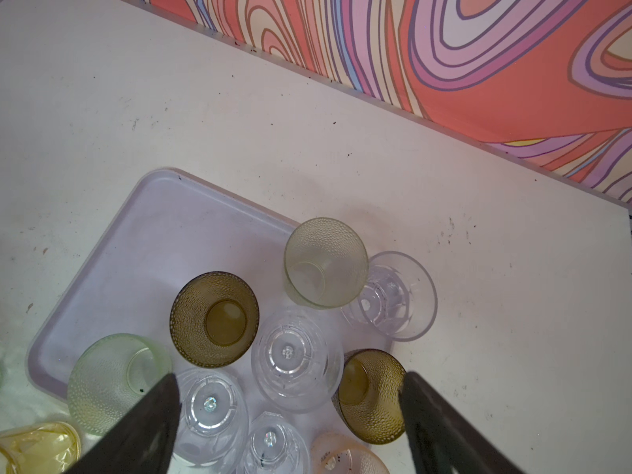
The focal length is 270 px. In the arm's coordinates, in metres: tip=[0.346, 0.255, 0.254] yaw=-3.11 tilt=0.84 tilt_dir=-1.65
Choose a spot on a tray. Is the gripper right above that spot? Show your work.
Tray: at (184, 229)
Where the gripper would land: (265, 360)
Gap right in the picture ≈ -0.112 m
Gap up in the picture ≈ 0.149 m
Picture right, in the arm's axes = (cos(yaw), sin(yaw)) = (cos(-3.11), sin(-3.11)) = (-1.000, -0.032)
Picture up, in the arm's axes = (-sin(yaw), cos(yaw)) = (0.032, -1.000)
Move = gap right × picture right + gap up × picture up = -0.112 × (-1.000, -0.032) + 0.149 × (0.032, -1.000) = (0.117, -0.145) m
Target = tip + move = (0.346, 0.255) + (0.117, -0.145) = (0.463, 0.110) m
Distance to move = √(0.117² + (-0.145)²) = 0.186 m
Lined up (within 0.02 m)? 0.186 ≥ 0.02, so no
